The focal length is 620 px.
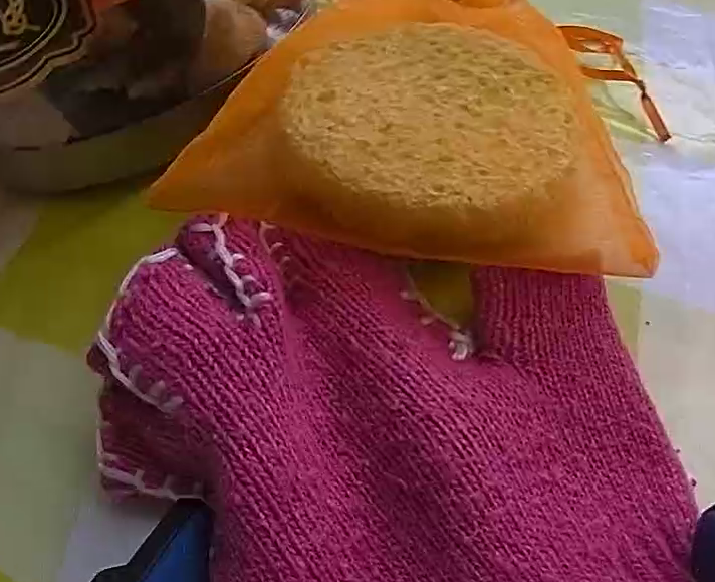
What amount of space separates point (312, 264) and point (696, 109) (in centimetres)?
14.5

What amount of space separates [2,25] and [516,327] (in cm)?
13.5

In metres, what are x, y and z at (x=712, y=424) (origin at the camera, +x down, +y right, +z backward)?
(0.030, 0.080, -0.121)

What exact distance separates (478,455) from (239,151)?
79 millimetres

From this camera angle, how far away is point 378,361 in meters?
0.12

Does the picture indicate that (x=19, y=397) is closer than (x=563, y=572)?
No

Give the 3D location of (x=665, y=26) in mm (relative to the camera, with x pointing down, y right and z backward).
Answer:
(-108, 117, -208)

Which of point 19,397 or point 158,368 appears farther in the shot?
point 19,397

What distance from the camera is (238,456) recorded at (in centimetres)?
10.2

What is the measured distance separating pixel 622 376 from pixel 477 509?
1.70 inches

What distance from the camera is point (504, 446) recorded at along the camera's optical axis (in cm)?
10.7

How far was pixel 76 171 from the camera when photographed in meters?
0.16

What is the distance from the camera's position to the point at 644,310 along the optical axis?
138 millimetres

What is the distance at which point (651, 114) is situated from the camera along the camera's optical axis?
0.18 metres

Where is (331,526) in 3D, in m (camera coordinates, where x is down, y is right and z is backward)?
(0.040, -0.005, -0.102)

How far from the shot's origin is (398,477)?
0.347ft

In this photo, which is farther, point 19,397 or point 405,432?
point 19,397

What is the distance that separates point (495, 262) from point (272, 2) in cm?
9.6

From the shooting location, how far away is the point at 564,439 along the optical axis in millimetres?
111

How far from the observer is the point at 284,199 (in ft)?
0.41

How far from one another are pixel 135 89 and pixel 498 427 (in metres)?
0.12
